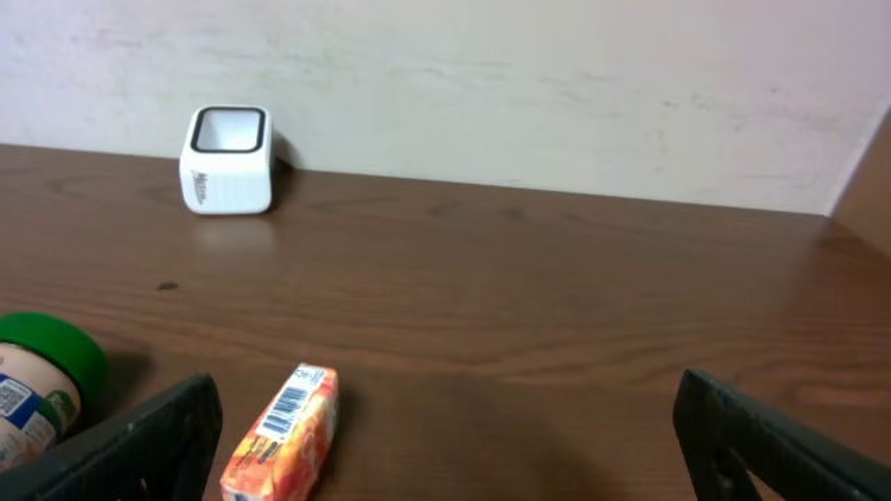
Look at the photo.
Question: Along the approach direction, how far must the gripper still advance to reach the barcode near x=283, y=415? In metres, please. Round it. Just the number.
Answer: 0.09

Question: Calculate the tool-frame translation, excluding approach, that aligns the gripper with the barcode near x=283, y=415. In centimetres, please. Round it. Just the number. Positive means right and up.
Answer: [-8, -9]

